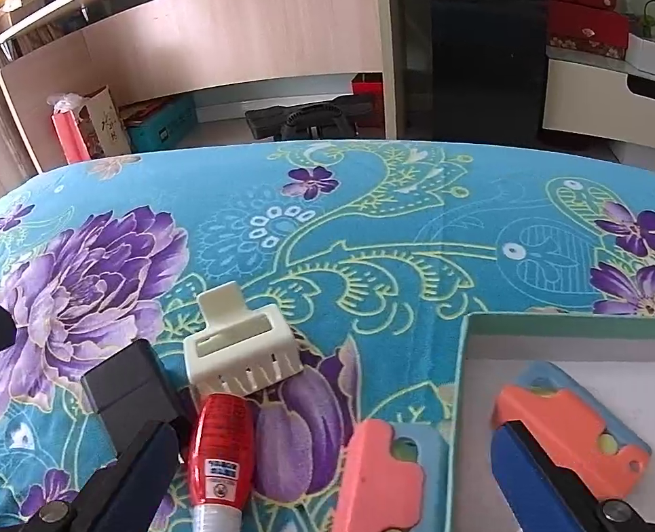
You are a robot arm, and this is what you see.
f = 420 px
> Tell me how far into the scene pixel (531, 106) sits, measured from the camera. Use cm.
104.0 cm from the camera.
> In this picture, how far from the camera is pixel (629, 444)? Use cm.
Somewhere near 12.0 cm.
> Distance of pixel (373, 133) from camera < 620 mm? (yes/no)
No
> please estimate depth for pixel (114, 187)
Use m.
Roughly 0.381 m.
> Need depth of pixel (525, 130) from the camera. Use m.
About 1.094 m from the camera.
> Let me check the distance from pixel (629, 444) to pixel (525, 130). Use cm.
Close to 118.0 cm.
